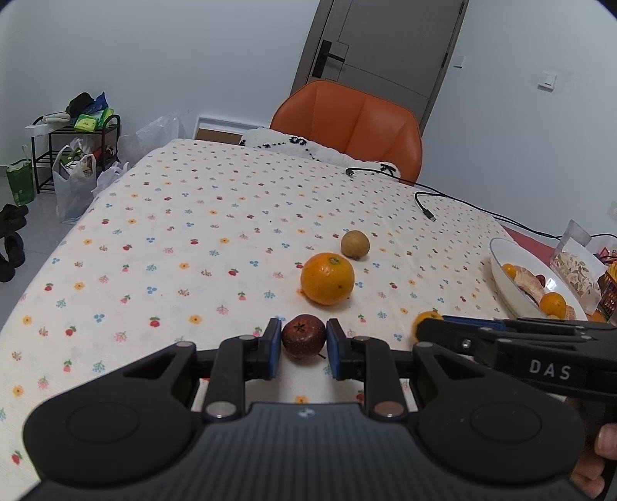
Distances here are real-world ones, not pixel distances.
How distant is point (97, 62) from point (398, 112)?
1.72 metres

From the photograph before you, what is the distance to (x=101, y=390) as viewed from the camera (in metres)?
0.06

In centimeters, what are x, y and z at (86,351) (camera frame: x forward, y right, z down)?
(12.0, -12.3, 5.3)

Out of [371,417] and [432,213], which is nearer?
[371,417]

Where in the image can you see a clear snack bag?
[577, 266]

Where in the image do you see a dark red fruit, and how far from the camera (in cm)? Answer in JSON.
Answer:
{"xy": [304, 336], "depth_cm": 14.1}

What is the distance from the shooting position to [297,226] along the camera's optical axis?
292 millimetres

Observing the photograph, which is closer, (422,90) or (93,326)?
(93,326)

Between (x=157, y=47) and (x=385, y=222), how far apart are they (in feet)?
5.47

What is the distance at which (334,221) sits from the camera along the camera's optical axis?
1.072 feet

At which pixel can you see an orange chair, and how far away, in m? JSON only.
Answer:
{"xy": [359, 123], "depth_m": 0.853}

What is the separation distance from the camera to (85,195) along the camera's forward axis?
116.3cm

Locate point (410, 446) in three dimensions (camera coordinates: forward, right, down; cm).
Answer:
(4.6, 2.1, 3.8)

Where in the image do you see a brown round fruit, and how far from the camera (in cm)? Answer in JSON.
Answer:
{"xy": [355, 244], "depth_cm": 26.3}

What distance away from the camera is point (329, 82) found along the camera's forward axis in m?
0.84

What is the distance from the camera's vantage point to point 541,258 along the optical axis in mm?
524

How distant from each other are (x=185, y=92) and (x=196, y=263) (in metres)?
1.60

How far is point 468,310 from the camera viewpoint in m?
0.26

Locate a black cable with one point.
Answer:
(427, 213)

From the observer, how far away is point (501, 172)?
104.4 centimetres

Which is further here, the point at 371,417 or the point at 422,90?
the point at 422,90

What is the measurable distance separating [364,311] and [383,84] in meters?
1.70

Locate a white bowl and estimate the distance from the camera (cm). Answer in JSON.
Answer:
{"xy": [501, 285], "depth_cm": 27.8}
